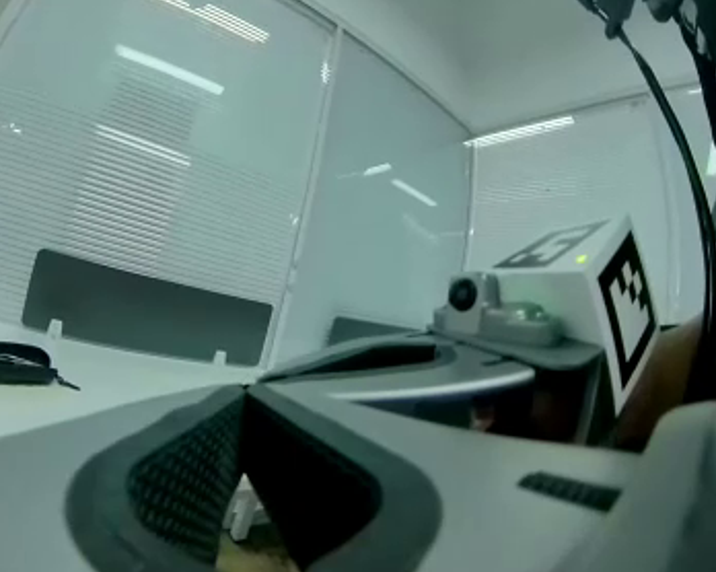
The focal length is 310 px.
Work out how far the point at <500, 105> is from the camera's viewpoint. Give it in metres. Maybe 2.031 m.
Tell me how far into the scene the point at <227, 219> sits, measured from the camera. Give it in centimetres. The depth is 95.1 cm.
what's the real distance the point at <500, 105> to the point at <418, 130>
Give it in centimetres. Somewhere around 83.9 cm.
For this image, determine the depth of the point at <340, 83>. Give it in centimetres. 127.0 cm or so.
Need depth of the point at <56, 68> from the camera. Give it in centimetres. The point at <56, 68> sits about 48.0 cm away.
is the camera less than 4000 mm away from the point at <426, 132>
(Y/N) Y
